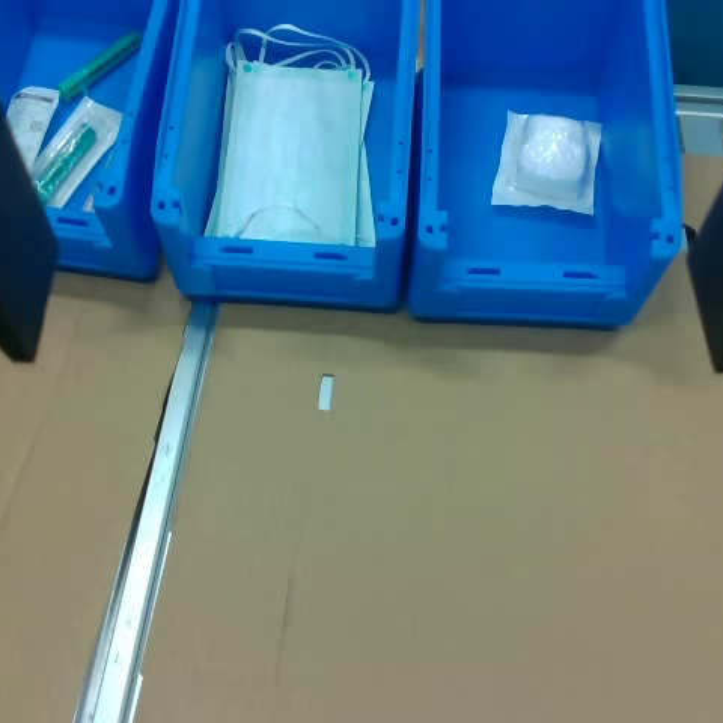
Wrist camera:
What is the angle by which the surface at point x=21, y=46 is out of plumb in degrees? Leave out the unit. 13
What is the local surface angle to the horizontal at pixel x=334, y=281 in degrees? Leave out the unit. 83
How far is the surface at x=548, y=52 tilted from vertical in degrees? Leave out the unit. 8
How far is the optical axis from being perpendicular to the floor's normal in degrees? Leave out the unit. 56
